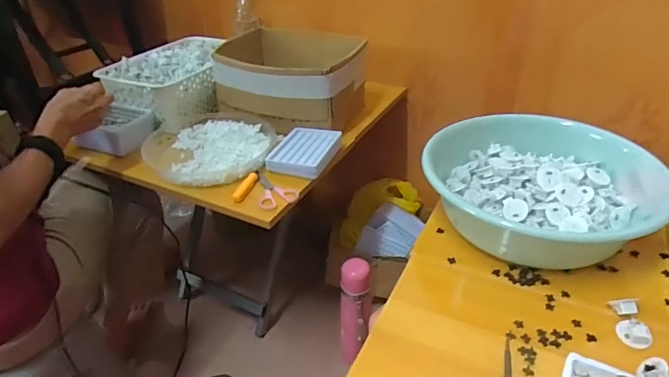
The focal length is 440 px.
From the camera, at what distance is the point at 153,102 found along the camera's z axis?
0.85 metres

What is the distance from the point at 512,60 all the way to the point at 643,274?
556 mm

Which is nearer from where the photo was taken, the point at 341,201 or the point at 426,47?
the point at 426,47

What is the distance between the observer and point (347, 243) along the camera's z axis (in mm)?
1151

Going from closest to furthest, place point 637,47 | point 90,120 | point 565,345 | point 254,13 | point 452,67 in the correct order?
point 565,345
point 90,120
point 637,47
point 452,67
point 254,13

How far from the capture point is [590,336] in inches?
18.49

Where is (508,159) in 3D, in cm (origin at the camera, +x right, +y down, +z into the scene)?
(25.8, -4.4, 65.7)

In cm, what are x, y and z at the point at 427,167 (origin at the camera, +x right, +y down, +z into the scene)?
(12.3, -2.8, 58.6)

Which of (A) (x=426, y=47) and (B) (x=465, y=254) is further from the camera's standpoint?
(A) (x=426, y=47)

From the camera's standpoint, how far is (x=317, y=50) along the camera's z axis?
1.00m

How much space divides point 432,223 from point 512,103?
1.614 ft

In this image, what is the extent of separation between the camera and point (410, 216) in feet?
3.64

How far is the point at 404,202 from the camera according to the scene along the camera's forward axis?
112.5 centimetres

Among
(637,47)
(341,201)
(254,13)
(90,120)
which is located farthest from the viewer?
(341,201)

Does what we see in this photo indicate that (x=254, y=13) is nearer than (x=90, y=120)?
No

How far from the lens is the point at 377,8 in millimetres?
1033

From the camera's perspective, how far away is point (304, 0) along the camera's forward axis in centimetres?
108.0

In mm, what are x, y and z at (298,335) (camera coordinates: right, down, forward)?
(-87, 354, 1065)

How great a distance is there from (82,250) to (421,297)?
1.873 feet

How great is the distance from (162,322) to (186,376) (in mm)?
180

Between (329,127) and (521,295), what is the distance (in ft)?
1.48

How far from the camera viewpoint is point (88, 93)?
690 mm

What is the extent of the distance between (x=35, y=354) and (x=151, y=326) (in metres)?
0.44
